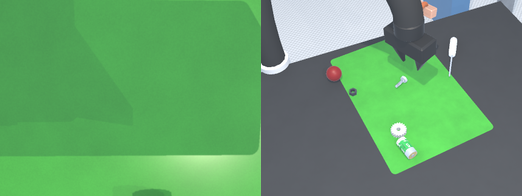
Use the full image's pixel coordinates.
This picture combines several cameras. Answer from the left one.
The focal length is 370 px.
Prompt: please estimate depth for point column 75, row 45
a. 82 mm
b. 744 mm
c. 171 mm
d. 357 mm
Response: c. 171 mm

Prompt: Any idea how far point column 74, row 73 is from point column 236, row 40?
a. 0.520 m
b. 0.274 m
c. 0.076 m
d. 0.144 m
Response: c. 0.076 m

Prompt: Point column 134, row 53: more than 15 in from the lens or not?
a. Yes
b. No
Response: b. No

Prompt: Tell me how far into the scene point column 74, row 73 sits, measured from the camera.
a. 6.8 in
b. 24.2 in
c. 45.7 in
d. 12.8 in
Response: a. 6.8 in

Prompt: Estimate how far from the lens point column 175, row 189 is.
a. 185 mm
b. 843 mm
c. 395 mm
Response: a. 185 mm

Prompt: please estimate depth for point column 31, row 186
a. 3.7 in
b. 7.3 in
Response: b. 7.3 in

